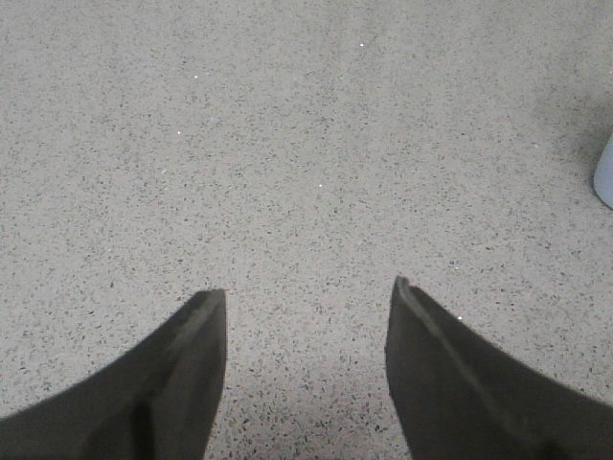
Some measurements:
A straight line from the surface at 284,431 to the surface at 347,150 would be 22.8cm long.
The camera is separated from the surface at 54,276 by 33.0cm.
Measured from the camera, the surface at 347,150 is 40.7cm away.
